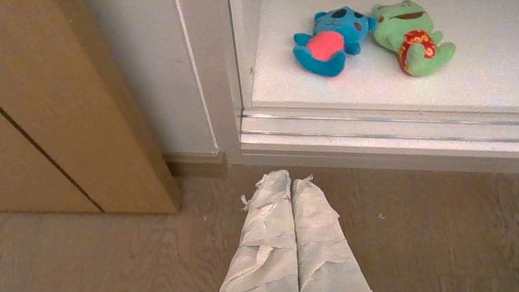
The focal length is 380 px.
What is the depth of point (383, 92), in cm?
82.1
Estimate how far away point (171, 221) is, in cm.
81.8
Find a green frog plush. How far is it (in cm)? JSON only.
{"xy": [405, 34], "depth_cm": 79.6}
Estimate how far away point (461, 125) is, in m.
0.785
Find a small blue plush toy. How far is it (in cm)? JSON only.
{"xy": [342, 26], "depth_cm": 79.6}
